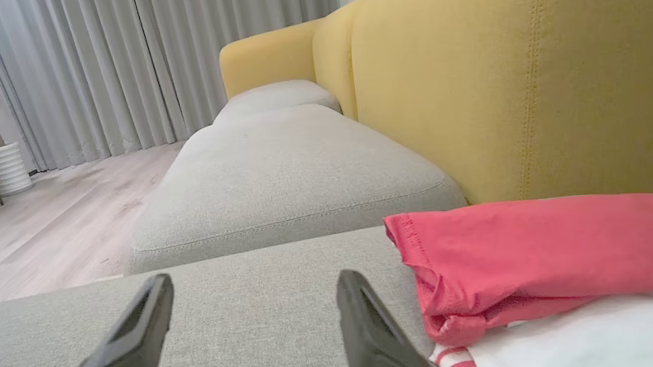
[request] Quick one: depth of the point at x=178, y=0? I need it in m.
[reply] 3.366 m
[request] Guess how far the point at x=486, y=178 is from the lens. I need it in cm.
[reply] 65.6 cm
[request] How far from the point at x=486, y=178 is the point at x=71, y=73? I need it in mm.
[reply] 3758 mm
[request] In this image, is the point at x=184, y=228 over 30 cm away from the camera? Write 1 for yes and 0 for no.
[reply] 1
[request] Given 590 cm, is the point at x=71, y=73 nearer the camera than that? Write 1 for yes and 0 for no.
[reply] 1
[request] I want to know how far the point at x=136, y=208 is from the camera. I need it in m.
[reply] 1.926 m
